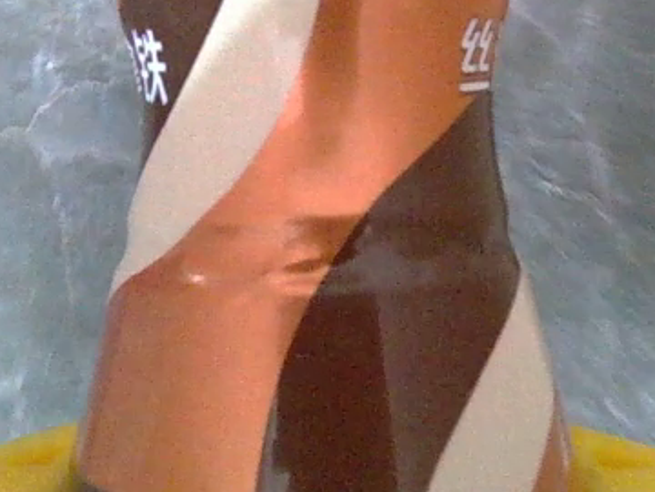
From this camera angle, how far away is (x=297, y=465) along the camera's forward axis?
0.199 ft

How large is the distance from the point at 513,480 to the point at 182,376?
0.031m

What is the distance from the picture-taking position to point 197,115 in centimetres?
6.8

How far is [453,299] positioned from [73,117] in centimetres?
7.8

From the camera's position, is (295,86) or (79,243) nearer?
(295,86)

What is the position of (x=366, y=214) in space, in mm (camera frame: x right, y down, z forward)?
(4, -3, 65)

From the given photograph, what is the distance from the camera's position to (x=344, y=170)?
0.065 meters

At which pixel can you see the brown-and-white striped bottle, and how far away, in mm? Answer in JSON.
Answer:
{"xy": [321, 303], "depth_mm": 63}

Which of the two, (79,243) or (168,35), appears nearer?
(168,35)

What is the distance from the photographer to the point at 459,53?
0.071m

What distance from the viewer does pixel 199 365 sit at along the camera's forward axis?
2.50 inches

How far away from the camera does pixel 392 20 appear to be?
0.066m

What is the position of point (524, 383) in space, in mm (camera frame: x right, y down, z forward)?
(19, 13, 68)

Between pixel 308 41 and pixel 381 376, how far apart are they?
0.031 m

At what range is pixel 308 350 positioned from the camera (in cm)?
6.2

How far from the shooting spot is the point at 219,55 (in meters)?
0.067
